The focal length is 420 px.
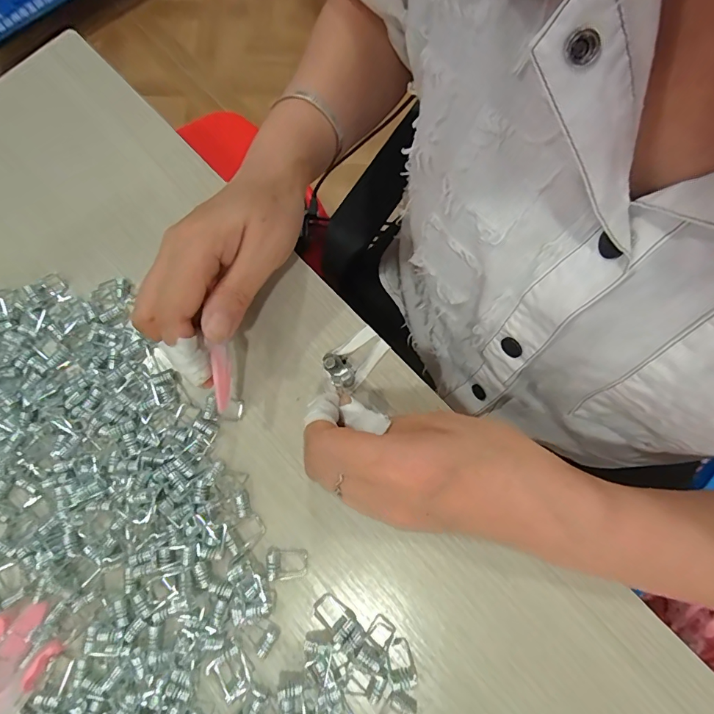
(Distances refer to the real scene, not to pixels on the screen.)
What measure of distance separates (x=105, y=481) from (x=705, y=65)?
337 millimetres

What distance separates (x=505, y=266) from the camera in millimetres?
236

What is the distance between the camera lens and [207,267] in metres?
0.213

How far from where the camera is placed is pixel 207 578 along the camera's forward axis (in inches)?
9.27

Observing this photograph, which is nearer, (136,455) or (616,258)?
(616,258)

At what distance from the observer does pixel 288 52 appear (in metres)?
1.447

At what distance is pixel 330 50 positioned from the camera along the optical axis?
0.297 metres

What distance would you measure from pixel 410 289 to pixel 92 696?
0.349 meters

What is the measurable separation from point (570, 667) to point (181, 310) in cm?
27.6

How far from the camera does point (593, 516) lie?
7.39 inches

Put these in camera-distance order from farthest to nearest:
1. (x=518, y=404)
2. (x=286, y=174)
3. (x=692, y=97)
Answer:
(x=518, y=404), (x=286, y=174), (x=692, y=97)

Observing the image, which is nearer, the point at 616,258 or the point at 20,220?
the point at 616,258

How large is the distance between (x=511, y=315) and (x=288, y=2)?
1.662 meters

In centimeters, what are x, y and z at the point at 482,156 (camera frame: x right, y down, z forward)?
(6.3, -9.9, 21.1)

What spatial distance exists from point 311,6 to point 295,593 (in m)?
1.822

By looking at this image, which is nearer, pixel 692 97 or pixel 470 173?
pixel 692 97

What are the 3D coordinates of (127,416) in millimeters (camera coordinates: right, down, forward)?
(-138, 36, 255)

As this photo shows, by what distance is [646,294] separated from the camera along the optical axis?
7.19 inches

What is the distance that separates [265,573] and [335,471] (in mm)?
97

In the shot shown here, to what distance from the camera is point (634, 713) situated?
22.2 cm

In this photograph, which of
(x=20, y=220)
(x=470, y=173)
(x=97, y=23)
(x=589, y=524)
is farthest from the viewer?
(x=97, y=23)

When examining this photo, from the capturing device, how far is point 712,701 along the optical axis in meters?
0.224

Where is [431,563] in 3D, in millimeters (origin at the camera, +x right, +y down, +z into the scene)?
(42, 117, 240)
